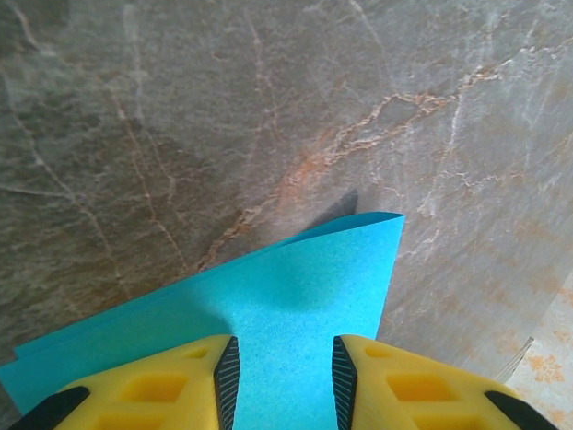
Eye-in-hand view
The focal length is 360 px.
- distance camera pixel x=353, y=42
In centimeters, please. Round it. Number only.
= 7
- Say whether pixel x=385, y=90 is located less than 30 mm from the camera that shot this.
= nope
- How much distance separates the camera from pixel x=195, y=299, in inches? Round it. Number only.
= 3
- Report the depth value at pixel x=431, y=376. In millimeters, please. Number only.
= 69
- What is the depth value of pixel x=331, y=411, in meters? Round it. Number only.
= 0.14
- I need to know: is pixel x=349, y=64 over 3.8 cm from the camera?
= yep
